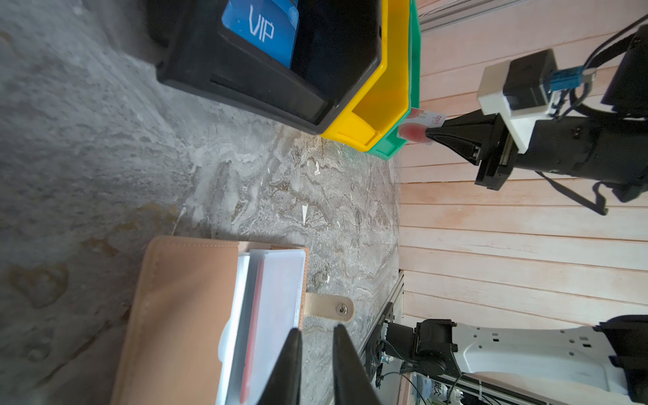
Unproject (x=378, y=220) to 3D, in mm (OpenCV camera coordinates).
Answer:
(127, 22, 470)

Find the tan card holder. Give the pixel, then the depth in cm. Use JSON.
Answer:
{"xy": [182, 316], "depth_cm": 10.2}

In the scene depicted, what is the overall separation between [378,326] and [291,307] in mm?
369

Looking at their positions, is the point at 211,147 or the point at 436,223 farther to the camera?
the point at 436,223

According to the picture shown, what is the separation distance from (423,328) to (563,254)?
0.459 m

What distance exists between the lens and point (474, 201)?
0.680m

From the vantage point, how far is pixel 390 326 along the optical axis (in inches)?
19.73

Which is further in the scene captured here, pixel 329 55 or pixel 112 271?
pixel 329 55

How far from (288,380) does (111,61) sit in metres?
0.132

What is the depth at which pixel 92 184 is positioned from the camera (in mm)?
90

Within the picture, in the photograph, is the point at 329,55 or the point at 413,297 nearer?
the point at 329,55

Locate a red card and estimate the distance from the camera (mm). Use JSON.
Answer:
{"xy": [252, 333], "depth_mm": 148}

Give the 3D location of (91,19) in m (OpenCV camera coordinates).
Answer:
(-0.088, -0.070, 0.089)

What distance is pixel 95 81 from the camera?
0.296 feet

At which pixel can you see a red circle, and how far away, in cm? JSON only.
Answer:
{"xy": [417, 126], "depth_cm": 32.3}

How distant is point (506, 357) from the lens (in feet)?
1.240

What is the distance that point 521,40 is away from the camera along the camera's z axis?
1.983ft

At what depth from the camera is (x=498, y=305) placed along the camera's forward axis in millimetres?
669

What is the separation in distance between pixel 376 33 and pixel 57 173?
0.179 m

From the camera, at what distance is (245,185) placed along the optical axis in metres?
0.159

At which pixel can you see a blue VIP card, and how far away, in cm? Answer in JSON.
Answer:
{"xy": [261, 28], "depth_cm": 14.3}
